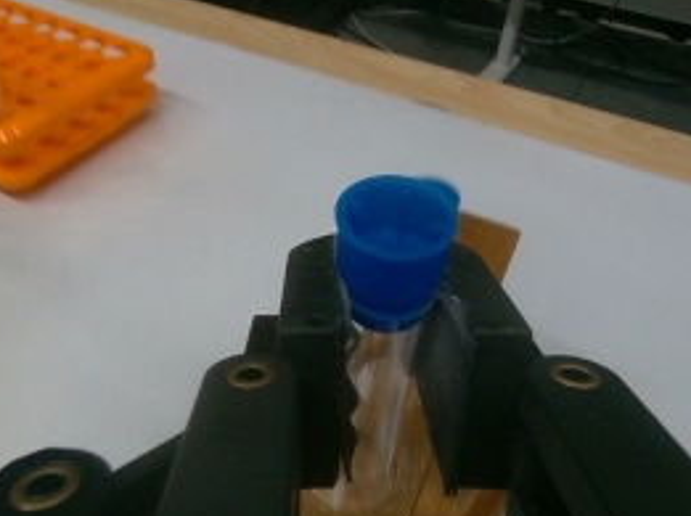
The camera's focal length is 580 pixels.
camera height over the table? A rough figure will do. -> 22 cm
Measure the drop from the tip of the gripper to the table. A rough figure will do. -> 14 cm
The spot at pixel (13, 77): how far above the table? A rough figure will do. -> 5 cm
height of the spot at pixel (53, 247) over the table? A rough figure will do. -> 0 cm
